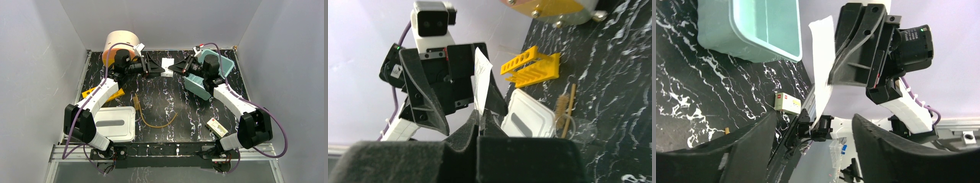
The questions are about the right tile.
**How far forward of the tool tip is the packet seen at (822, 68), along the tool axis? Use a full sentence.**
Looking down the gripper's axis, the fingertips are behind the packet seen at (822, 68) by 2.7 cm.

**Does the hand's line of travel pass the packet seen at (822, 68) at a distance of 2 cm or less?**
No.

